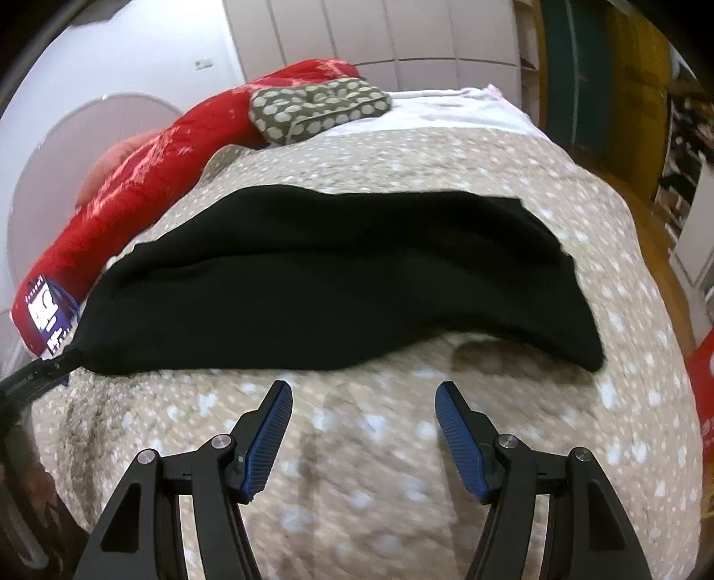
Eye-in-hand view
What's the camera depth reading for point (436, 478)?
a) 6 centimeters
b) 11 centimeters
c) 4 centimeters
-> b
camera to point (518, 459) longer than camera to point (415, 170)?
a) No
b) Yes
-> a
Report the depth value at point (286, 279).
a) 37 centimeters
b) 20 centimeters
-> b
